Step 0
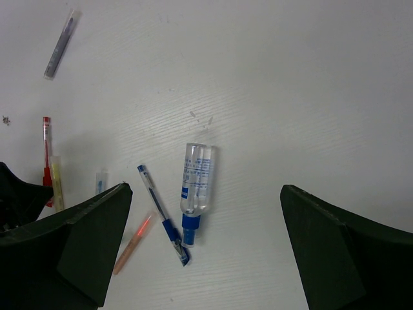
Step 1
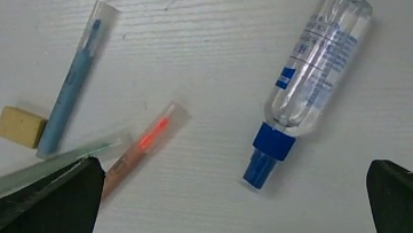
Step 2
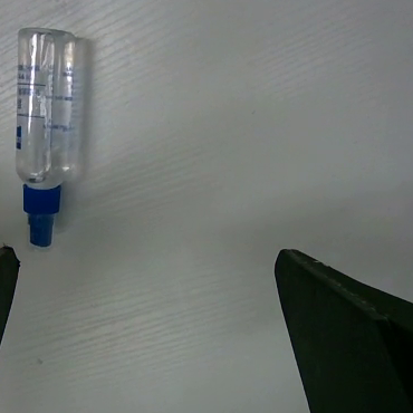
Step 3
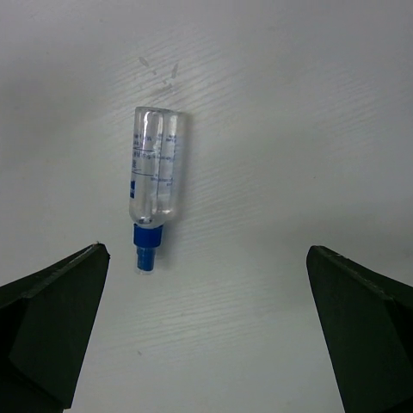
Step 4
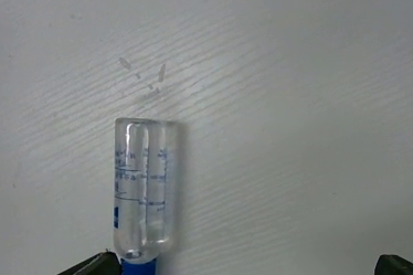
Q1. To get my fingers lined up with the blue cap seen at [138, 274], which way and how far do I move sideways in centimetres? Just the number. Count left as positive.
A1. +6.8

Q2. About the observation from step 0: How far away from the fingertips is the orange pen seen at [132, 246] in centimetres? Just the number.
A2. 26.4

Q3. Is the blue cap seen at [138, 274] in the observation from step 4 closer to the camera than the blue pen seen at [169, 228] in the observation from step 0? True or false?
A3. true

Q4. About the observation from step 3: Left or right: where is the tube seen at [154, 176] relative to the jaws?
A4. left

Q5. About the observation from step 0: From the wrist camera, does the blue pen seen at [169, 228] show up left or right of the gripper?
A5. left

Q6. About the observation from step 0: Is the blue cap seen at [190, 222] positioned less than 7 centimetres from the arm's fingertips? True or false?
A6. false

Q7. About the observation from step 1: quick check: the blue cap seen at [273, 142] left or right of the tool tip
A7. right

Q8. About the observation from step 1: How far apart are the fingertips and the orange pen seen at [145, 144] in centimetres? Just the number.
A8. 16.7

